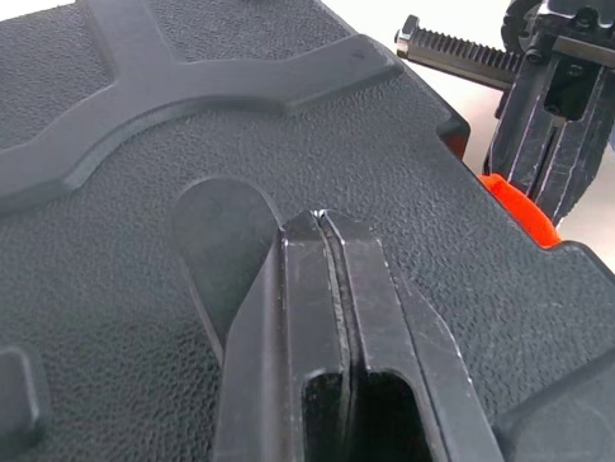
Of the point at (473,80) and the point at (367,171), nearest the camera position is the point at (367,171).
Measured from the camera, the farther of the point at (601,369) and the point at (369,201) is the point at (369,201).
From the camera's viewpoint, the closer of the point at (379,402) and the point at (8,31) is the point at (379,402).
